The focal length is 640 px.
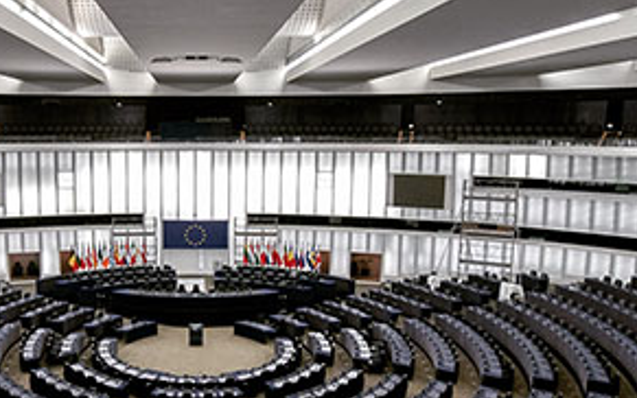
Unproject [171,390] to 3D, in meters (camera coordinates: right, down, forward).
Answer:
(-4.19, 5.50, 17.48)

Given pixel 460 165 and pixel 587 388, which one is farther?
pixel 460 165

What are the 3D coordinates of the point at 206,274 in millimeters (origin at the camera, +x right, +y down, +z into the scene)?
(-6182, 4162, 34391)

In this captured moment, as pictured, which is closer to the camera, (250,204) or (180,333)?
(180,333)

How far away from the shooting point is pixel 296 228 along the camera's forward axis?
3541cm

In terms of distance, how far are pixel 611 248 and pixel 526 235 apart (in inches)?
141

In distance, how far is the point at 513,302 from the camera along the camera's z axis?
26.6 meters

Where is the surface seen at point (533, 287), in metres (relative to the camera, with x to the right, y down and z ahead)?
(9.14, 4.01, 30.22)

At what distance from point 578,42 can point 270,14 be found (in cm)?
1012

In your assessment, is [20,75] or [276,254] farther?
[276,254]

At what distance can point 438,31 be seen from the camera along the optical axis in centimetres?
1792

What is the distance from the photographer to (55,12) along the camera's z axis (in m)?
19.0

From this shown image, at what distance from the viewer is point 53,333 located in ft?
71.5

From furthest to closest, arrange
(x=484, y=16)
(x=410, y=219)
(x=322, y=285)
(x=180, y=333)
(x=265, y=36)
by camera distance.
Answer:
(x=410, y=219) → (x=322, y=285) → (x=180, y=333) → (x=265, y=36) → (x=484, y=16)

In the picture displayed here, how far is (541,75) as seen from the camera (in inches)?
1241

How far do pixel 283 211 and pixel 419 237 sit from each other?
7.33 metres

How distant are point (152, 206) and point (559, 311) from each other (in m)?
20.9

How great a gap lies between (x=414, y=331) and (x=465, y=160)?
14.5 metres

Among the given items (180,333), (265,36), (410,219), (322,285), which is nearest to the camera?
(265,36)

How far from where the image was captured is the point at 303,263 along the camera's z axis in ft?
108

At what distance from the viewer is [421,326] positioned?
910 inches

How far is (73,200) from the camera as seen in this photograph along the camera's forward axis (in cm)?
3360

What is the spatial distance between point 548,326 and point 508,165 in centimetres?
1396
